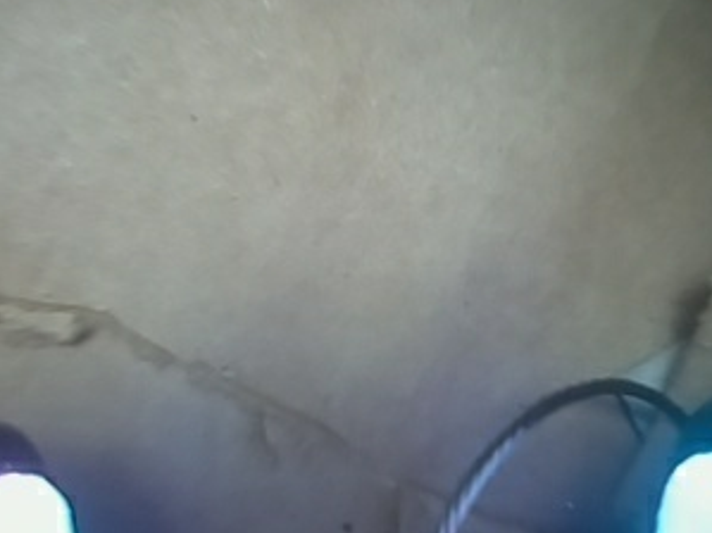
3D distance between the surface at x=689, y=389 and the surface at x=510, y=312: 2 cm
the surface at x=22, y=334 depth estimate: 8 cm
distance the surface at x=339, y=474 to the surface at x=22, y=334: 4 cm
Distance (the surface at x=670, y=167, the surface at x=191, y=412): 6 cm
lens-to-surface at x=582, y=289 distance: 9 cm
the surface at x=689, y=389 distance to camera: 9 cm
